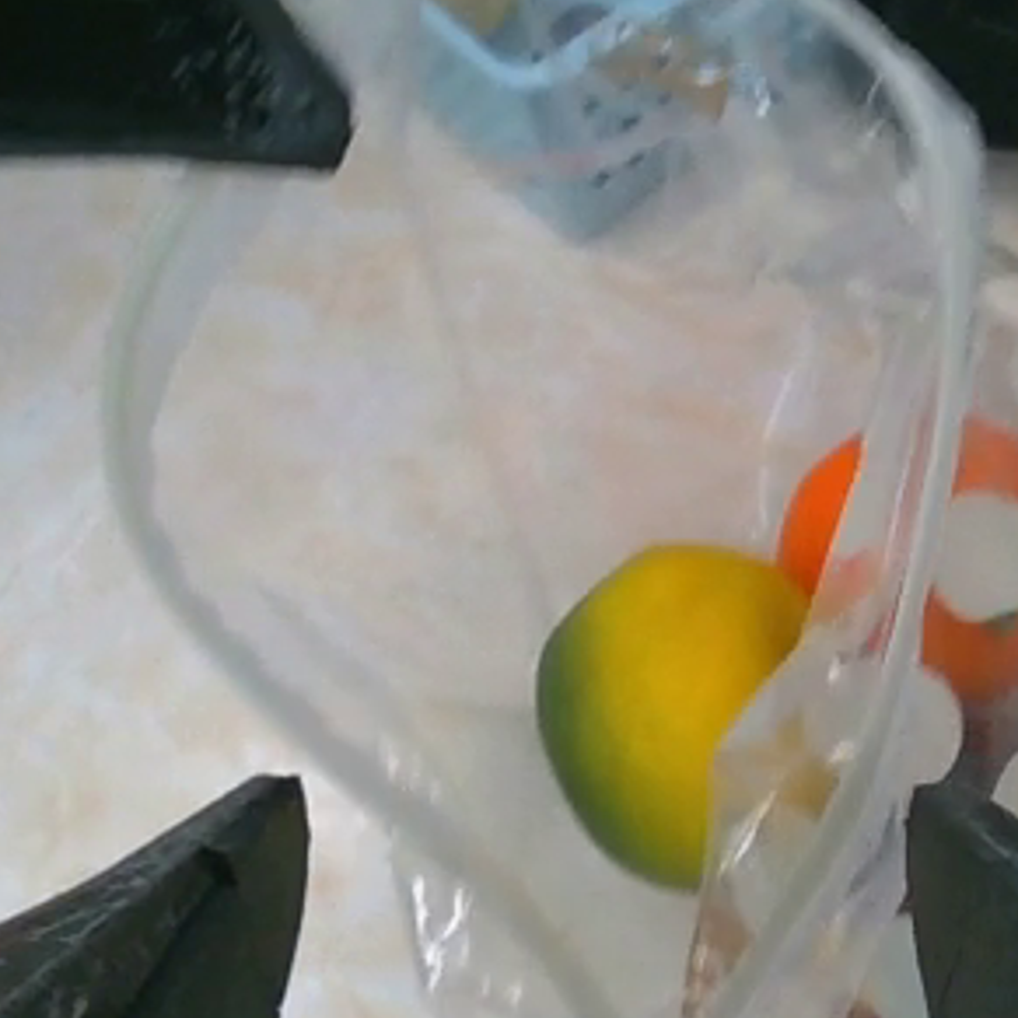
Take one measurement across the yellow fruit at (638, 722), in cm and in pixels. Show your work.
Actual size ~ 6.6 cm
Edges: (592, 838), (710, 546)
Size in the image = sqrt((710 - 592)**2 + (838 - 546)**2) = 315 px
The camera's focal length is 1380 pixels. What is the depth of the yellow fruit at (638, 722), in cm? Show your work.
Depth = focal length * actual size / size in the image = 1380 * 6.6 / 315 = 28.9 cm
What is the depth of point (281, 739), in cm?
39.5
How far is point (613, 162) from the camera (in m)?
0.429
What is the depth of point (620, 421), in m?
0.424
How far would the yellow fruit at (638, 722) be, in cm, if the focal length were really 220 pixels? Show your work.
Depth = focal length * actual size / size in the image = 220 * 6.6 / 315 = 4.6 cm
